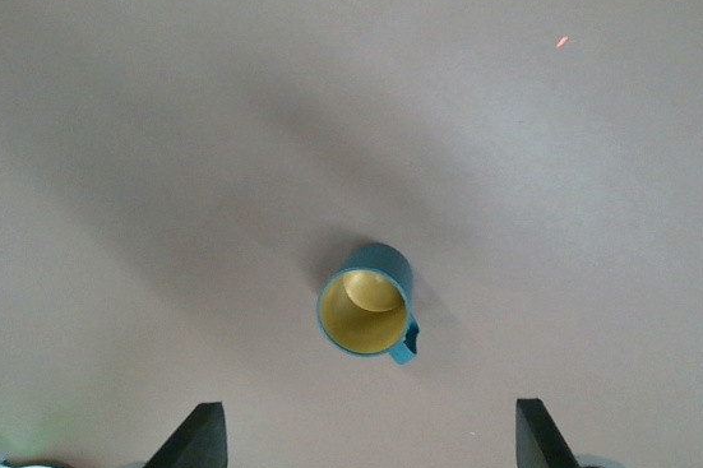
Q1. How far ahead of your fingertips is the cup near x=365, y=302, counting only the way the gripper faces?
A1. 13.5in

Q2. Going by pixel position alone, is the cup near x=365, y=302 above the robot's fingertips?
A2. yes

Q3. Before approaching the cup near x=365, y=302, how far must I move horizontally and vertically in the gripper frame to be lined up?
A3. 1.0in to the left; 2.2in down

